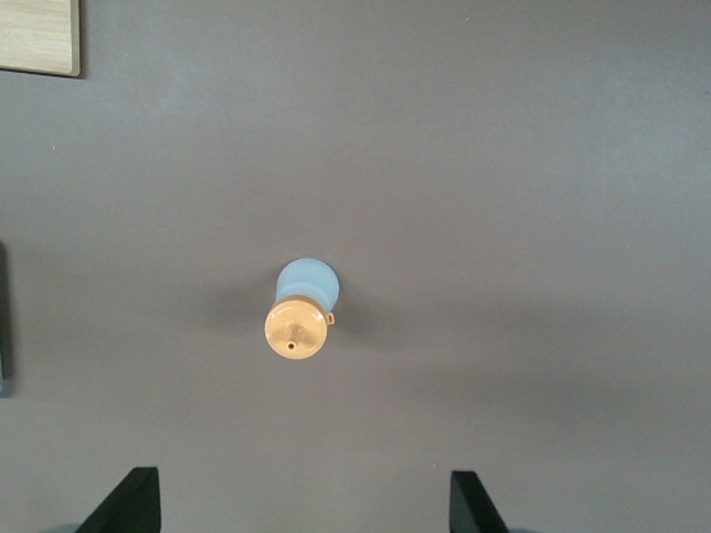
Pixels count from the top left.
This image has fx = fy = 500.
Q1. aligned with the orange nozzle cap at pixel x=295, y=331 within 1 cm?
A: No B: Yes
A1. A: No

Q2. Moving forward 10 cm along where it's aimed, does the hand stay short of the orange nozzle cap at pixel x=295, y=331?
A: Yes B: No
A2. A: Yes

